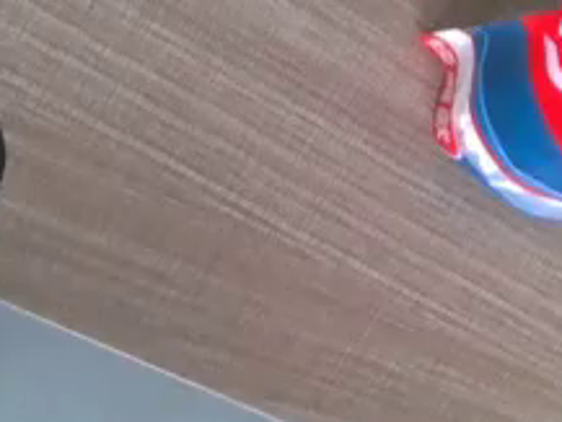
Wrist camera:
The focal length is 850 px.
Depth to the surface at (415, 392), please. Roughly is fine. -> 13 inches
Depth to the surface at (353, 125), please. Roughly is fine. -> 12 inches
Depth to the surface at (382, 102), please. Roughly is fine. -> 12 inches
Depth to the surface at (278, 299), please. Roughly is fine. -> 12 inches
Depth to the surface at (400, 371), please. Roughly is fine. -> 13 inches
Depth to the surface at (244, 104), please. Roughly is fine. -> 11 inches
